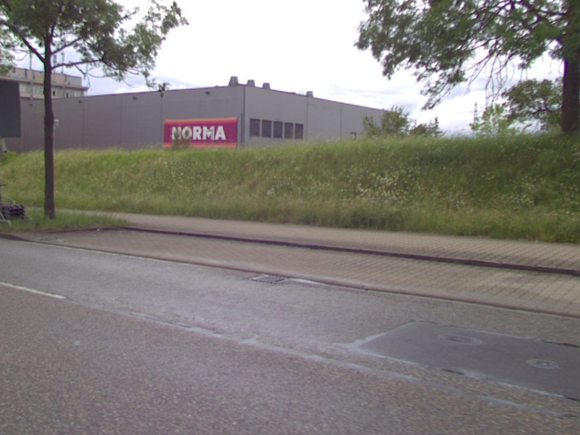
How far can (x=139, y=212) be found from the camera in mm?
19692

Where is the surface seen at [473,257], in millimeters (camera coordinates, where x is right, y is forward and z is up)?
(3069, 10705, -626)

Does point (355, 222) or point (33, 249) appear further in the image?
point (355, 222)

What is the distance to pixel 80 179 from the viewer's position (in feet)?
90.4

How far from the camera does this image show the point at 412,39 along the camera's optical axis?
662 inches

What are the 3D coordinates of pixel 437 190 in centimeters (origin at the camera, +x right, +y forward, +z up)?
(394, 1682, 75)

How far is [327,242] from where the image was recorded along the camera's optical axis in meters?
12.7

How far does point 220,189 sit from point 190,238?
7526 millimetres

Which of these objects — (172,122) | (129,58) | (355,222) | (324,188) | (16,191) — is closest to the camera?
(129,58)

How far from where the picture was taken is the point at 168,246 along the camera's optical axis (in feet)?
42.5

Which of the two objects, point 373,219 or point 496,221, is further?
point 373,219

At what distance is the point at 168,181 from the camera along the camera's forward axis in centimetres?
2354

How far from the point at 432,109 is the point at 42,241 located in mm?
12086

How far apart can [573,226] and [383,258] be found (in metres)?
3.99

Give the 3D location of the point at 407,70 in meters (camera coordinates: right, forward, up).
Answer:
(3.21, 16.66, 3.92)

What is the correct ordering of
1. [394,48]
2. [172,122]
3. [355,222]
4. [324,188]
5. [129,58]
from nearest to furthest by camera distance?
[129,58] → [355,222] → [394,48] → [324,188] → [172,122]

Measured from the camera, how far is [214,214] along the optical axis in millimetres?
17645

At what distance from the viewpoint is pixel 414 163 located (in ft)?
61.2

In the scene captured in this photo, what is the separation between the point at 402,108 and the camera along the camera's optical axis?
53231mm

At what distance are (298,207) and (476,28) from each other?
6.49 metres

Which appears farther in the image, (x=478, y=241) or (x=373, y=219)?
(x=373, y=219)

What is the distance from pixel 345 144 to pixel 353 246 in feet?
34.4

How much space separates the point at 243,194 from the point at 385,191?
5300 millimetres
